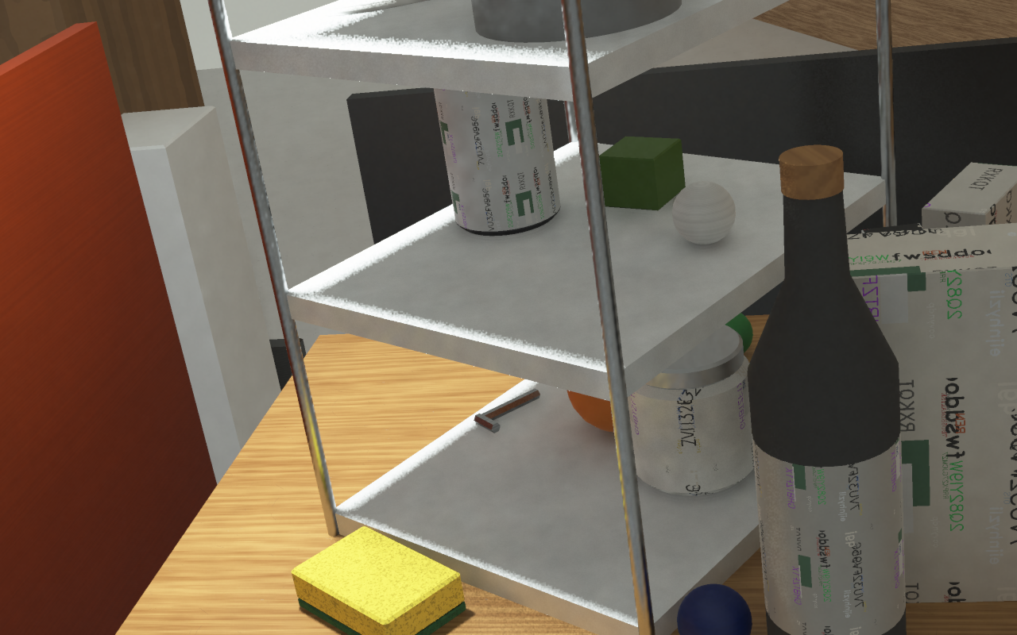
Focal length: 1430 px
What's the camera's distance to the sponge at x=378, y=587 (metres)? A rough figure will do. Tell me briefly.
The z-distance from the camera to the sponge at x=378, y=587 is 0.88 m.

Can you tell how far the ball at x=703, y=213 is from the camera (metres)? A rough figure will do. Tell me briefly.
The estimated depth of the ball at x=703, y=213 from the camera is 0.88 m.

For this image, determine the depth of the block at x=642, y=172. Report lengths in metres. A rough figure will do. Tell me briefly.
The z-distance from the camera to the block at x=642, y=172 is 0.96 m.

